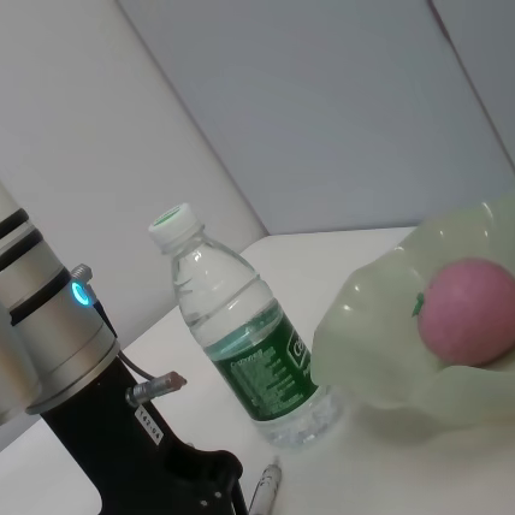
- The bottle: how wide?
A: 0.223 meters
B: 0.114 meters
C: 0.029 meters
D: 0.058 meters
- D
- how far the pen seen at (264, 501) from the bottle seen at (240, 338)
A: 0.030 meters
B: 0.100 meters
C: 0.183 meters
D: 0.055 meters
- B
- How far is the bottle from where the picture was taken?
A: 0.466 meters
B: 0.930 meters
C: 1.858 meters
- A
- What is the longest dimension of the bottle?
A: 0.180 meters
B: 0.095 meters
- A
